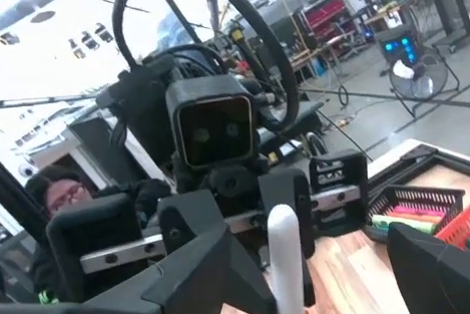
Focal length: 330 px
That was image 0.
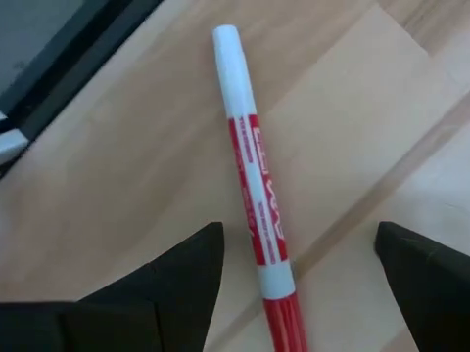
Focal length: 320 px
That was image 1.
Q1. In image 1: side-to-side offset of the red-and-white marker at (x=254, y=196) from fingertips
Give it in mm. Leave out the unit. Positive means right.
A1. -15

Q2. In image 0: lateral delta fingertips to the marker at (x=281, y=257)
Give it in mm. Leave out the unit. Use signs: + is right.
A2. -9

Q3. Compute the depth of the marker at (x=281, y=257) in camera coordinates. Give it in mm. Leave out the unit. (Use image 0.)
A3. 113

